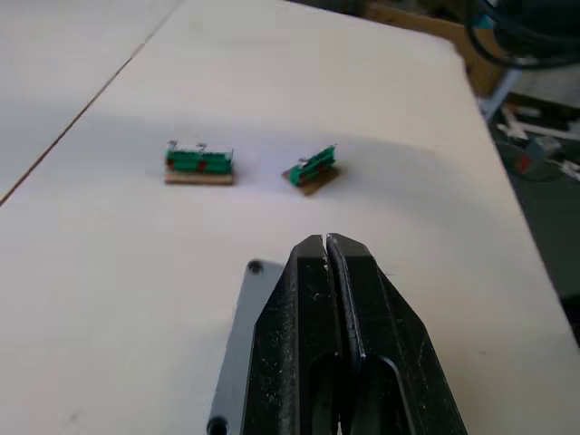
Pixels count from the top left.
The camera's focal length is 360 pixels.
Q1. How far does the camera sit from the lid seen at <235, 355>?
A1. The camera is 5.6 in from the lid seen at <235, 355>.

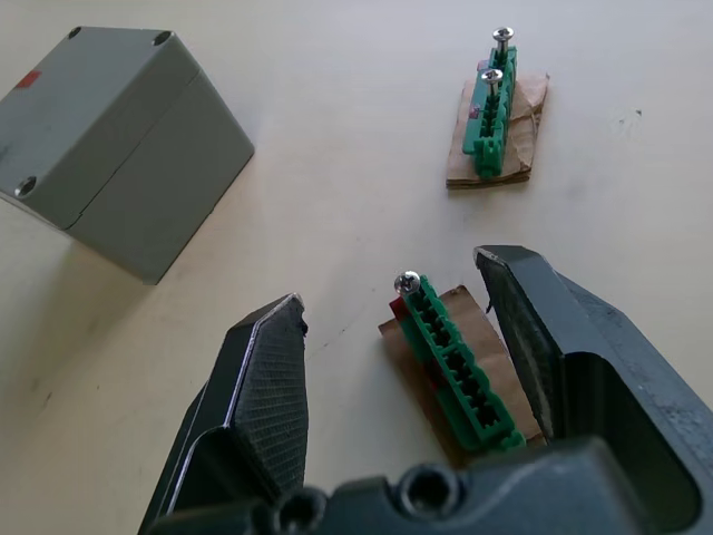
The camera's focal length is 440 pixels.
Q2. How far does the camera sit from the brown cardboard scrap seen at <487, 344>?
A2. The camera is 4.7 in from the brown cardboard scrap seen at <487, 344>.

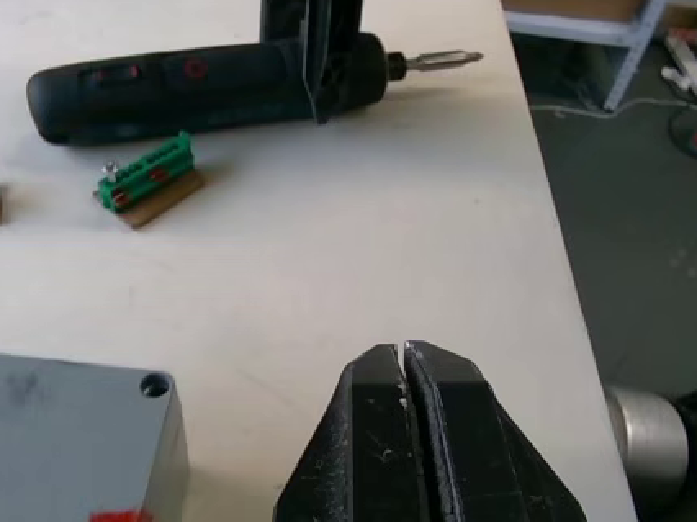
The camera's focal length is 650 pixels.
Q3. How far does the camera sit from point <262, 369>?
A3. The camera is 9.3 in from point <262, 369>.

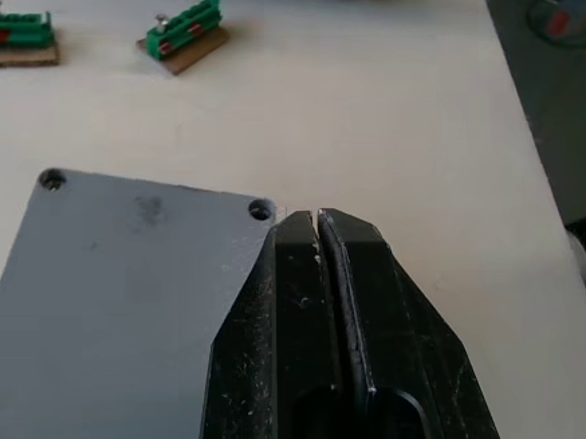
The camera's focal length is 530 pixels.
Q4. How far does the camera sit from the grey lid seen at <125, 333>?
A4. The camera is 5.3 in from the grey lid seen at <125, 333>.

